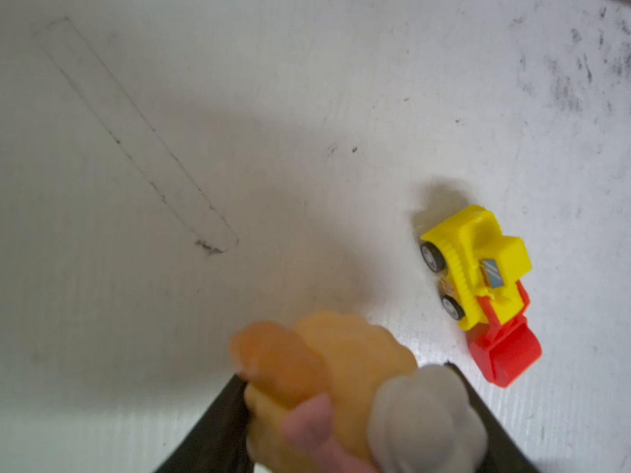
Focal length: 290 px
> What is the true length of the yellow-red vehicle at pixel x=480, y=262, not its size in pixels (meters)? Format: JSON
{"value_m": 0.069}
